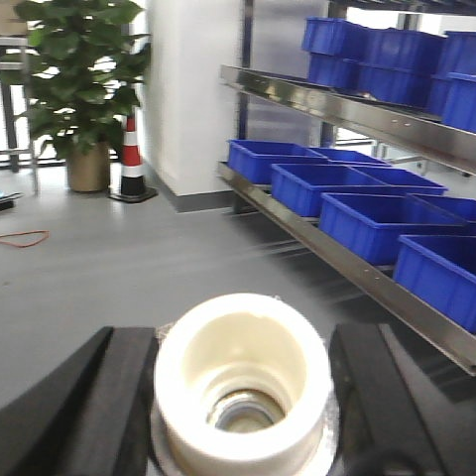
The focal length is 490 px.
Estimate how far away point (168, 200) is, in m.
3.133
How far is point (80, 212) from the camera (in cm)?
286.3
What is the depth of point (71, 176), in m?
3.130
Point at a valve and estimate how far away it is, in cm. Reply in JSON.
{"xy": [229, 321], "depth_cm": 11.7}
